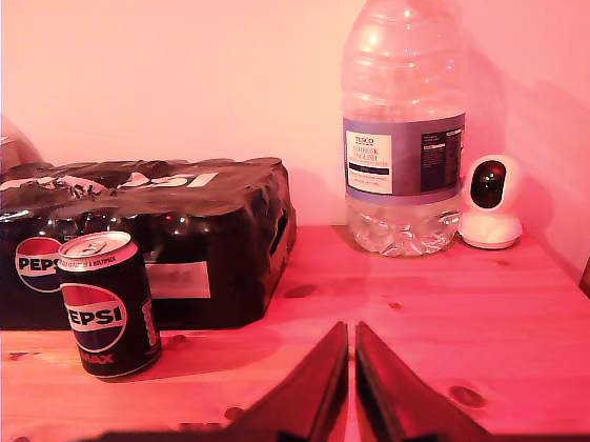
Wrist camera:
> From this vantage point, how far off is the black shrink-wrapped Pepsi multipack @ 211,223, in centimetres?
about 44.0 centimetres
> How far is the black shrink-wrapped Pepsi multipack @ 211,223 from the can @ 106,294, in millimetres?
about 107 millimetres
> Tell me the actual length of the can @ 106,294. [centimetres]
about 12.1 centimetres
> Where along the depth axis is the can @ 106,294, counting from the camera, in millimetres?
about 377 millimetres
